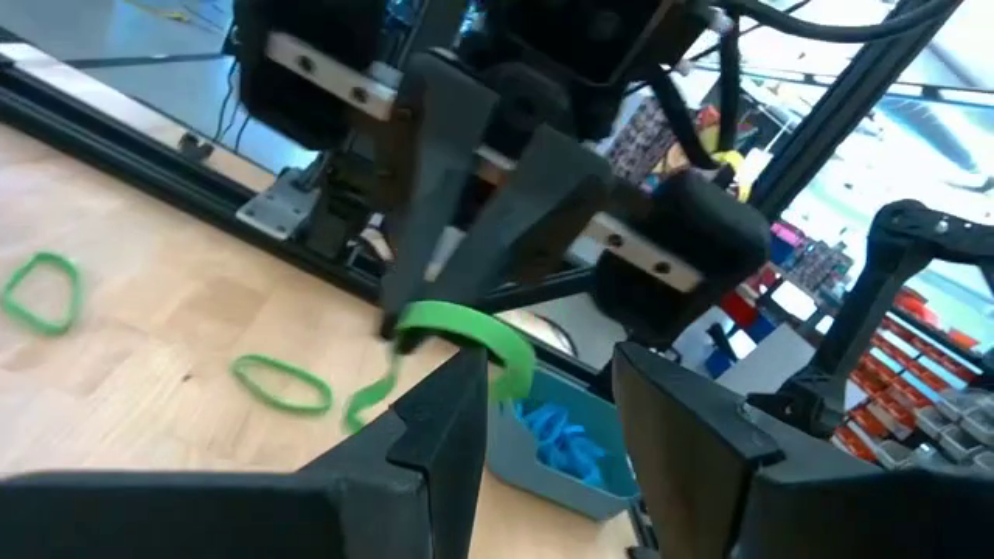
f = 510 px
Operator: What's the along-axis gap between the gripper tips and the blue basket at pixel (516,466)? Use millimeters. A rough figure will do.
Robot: approximately 228 mm
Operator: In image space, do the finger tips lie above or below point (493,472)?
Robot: above
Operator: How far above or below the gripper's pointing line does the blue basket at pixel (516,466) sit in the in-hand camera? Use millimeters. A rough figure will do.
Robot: down by 216 mm
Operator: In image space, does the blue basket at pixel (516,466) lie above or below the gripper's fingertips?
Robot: below
